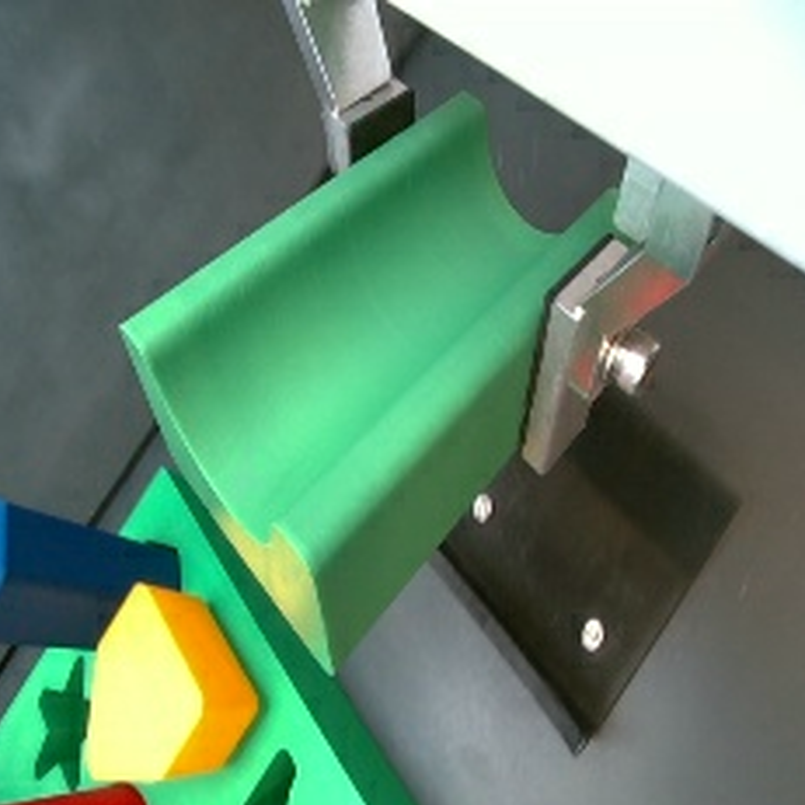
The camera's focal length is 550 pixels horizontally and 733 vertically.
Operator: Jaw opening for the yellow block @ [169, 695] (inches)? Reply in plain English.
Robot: About 2.7 inches across.
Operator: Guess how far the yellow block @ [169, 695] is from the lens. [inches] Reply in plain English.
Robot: Roughly 9.4 inches.
